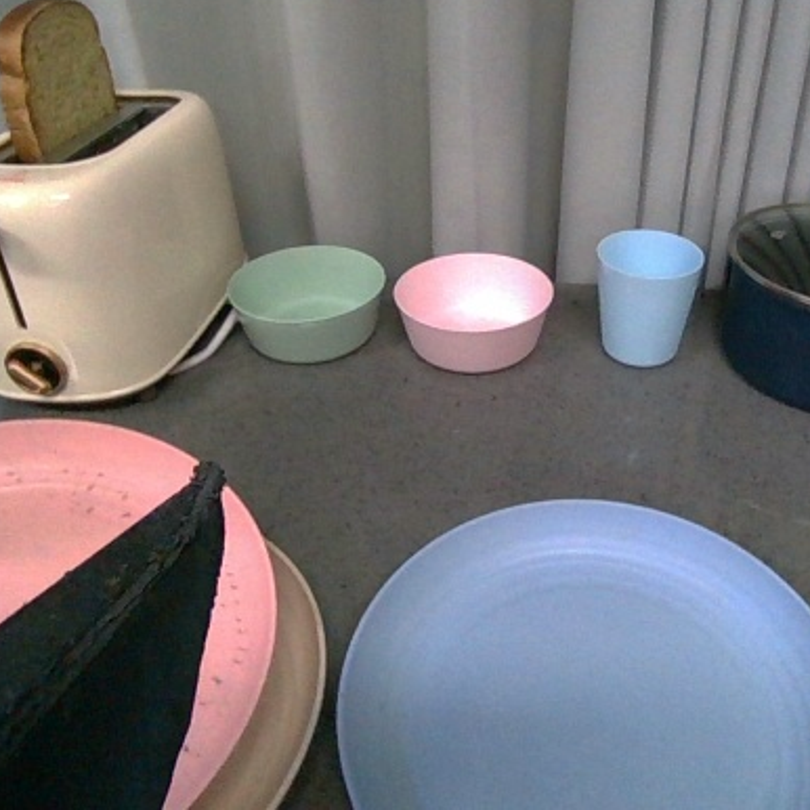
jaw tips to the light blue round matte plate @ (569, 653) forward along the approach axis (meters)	0.190
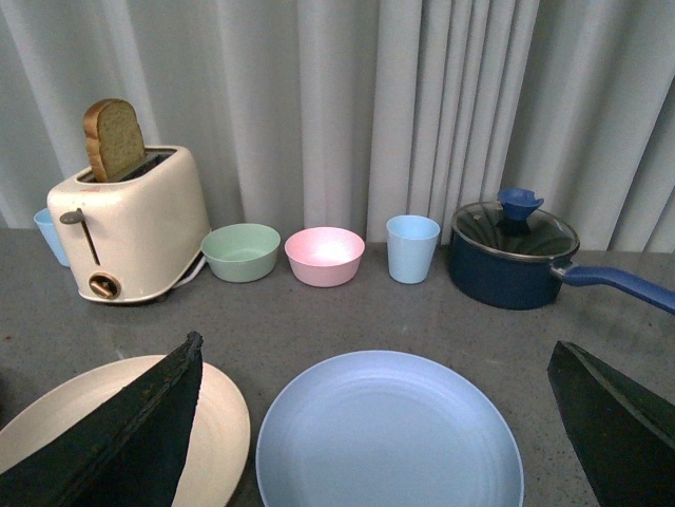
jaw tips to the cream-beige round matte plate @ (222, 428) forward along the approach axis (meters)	0.181
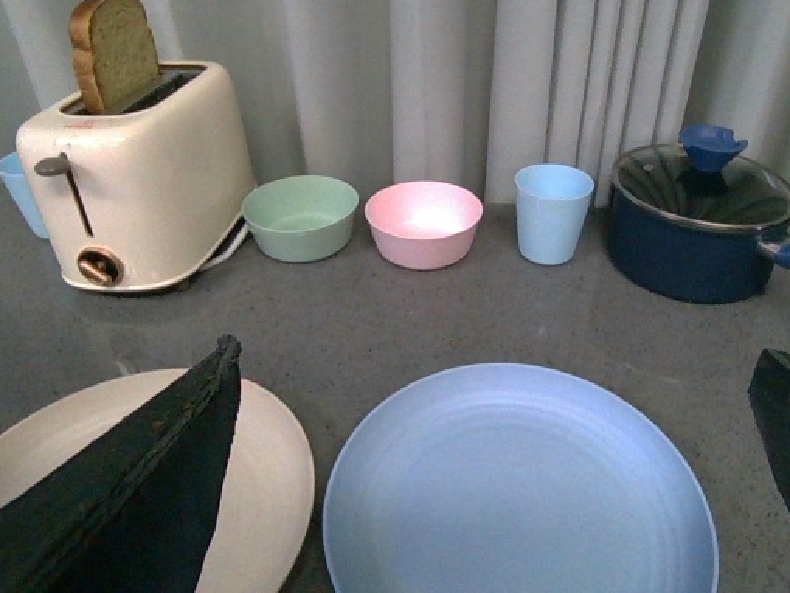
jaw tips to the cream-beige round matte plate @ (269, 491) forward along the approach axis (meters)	0.172
